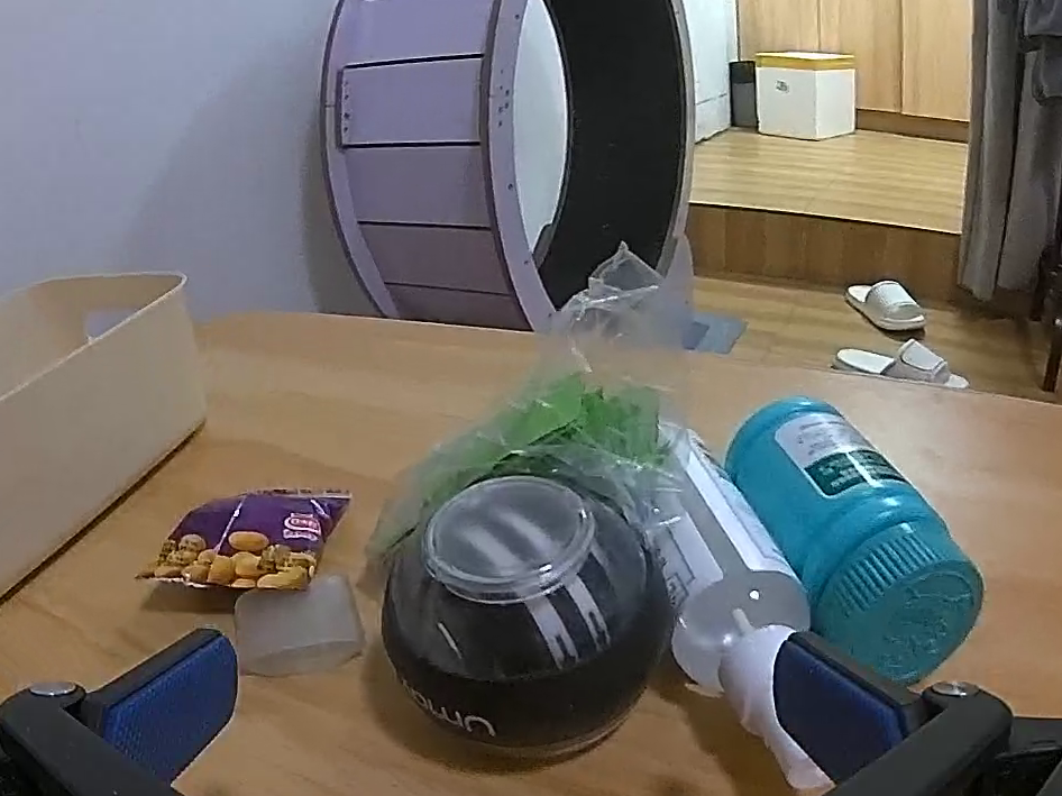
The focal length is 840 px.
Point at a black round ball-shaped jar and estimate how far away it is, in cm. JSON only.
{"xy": [527, 616], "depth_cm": 17.7}
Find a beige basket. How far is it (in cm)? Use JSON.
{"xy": [65, 419], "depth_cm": 28.7}
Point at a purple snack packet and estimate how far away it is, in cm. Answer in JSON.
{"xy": [253, 541], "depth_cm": 26.4}
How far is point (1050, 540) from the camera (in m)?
0.24
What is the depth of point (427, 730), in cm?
21.1
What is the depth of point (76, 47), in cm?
84.1
